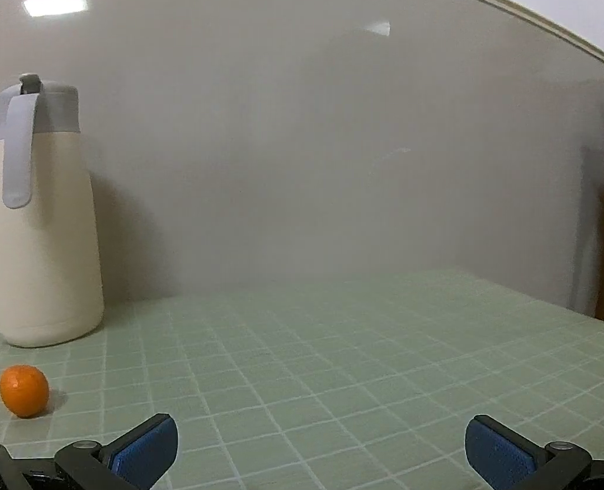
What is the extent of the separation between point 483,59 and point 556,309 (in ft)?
1.603

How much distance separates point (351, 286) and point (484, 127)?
1.328 ft

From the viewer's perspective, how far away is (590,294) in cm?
93.6

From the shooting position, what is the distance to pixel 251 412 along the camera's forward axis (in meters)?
0.274

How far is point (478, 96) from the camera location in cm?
72.7

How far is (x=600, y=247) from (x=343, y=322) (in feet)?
2.824

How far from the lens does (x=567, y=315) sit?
467 mm

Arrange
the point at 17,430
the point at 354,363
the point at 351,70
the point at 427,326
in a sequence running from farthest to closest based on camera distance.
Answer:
the point at 351,70 → the point at 427,326 → the point at 354,363 → the point at 17,430

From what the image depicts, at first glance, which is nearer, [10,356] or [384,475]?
[384,475]

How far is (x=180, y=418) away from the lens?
26.5cm

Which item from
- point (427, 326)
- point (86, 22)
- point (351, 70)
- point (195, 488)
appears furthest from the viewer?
point (351, 70)

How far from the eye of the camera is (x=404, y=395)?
294 millimetres

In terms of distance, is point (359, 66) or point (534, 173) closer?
point (359, 66)

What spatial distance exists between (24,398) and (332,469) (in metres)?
0.210

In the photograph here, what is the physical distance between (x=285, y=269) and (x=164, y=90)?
0.991 ft

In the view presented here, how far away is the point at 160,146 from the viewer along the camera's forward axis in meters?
0.548

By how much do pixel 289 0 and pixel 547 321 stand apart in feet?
1.828

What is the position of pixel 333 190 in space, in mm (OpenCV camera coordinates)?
(46, -80, 645)

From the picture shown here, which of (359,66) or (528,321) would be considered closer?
(528,321)

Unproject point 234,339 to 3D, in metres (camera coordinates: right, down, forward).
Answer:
(-0.064, 0.088, 0.406)

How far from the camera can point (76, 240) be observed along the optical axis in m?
0.400

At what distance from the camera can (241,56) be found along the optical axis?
0.571 m

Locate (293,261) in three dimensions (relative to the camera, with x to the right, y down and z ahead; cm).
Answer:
(-1.3, 2.3, 63.4)
